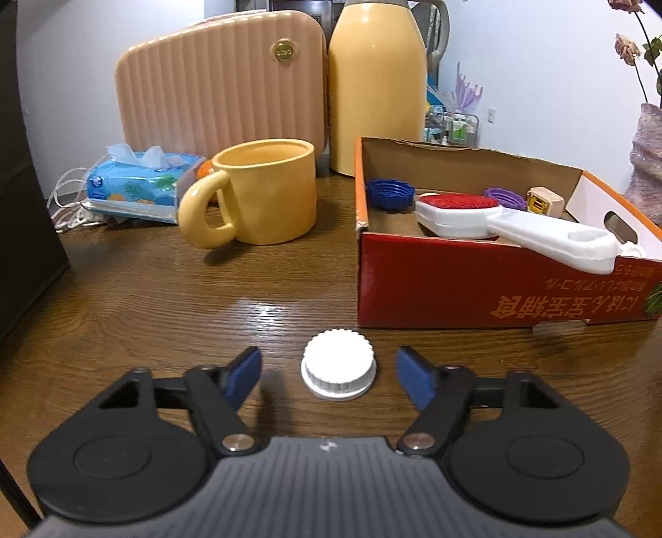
Between the yellow mug and the white ribbed cap near (339, 366), the tinier object in reality is the white ribbed cap.
To reach the tissue pack, the white ribbed cap near (339, 366) would have to move horizontally in the image, toward the left.
From the camera's view, relative to the white ribbed cap near (339, 366), the peach case near (207, 88) is on the left.
Pushing the yellow mug to the white ribbed cap near (339, 366) moves it, in depth from the camera, closer
Which way the tissue pack moves to reach the yellow mug, left or right in the image: right.
the depth move for the peach case near (207, 88) to reach the white ribbed cap near (339, 366), relative to the camera, is closer
Pushing the tissue pack to the white ribbed cap near (339, 366) moves it, in depth from the camera, closer
